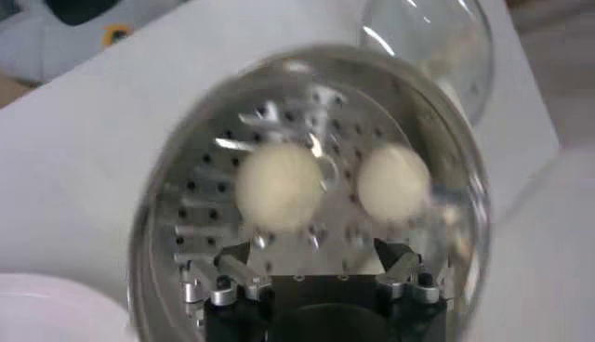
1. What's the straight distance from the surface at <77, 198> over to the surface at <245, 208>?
It's about 23 cm.
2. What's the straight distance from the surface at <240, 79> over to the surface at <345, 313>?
It's about 15 cm.
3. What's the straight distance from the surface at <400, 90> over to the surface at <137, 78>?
It's about 30 cm.
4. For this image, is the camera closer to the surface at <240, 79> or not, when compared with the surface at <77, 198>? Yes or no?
Yes
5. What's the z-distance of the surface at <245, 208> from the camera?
Roughly 25 cm from the viewpoint.
